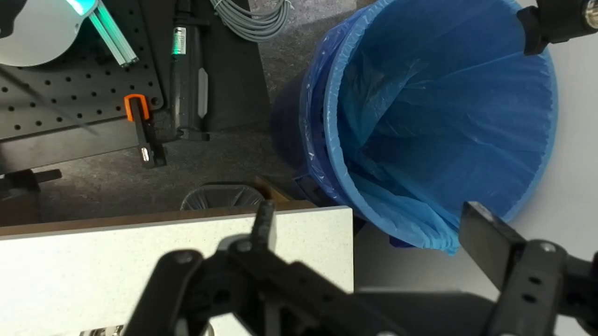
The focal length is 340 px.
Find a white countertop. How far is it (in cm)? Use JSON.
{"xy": [323, 241], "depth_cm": 61.2}
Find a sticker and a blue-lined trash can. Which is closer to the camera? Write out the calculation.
Sticker: pixel (179, 41), depth ≈ 49.1 cm
Blue-lined trash can: pixel (329, 110), depth ≈ 64.6 cm
Comparison: 49.1 < 64.6
Closer to the camera: sticker
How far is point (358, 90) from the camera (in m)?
1.181
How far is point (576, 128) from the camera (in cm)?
72.8
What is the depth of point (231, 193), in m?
1.422
